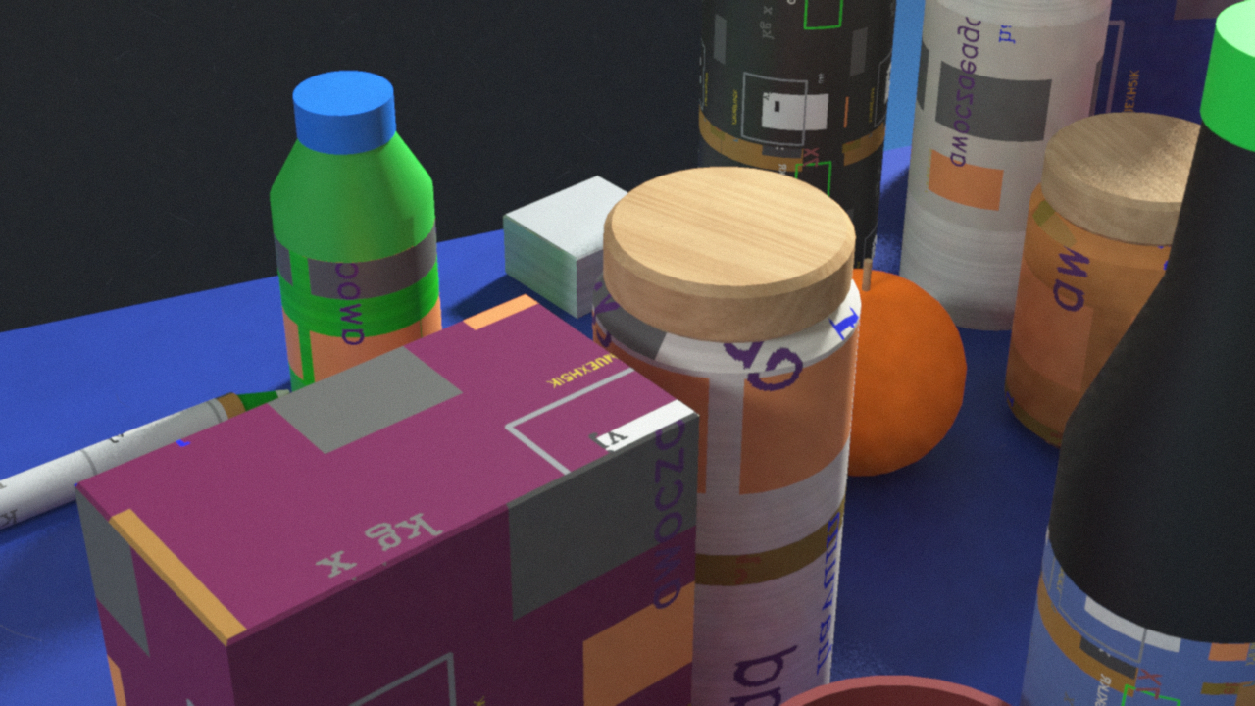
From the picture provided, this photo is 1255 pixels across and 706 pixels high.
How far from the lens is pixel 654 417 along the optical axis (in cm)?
39.0

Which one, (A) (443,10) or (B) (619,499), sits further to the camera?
(A) (443,10)

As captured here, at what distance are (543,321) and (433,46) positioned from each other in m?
0.700

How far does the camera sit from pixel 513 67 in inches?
44.08

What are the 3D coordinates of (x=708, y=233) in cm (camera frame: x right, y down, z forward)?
(1.8, -2.7, 44.2)

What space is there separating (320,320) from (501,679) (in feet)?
0.795

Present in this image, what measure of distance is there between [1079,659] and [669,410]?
0.327 feet

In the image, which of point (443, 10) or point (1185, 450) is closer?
point (1185, 450)

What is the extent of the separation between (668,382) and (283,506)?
0.104 m

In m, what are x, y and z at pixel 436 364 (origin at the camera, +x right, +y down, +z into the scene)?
(-0.040, 0.002, 0.405)

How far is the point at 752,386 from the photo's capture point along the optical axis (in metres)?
0.434

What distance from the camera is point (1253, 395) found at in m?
0.361

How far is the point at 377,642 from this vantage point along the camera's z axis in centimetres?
36.0

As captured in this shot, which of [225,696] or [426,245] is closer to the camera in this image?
[225,696]

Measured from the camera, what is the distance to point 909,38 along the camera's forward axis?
116.70 inches

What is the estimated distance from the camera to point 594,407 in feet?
1.288

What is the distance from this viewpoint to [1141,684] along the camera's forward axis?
393 mm
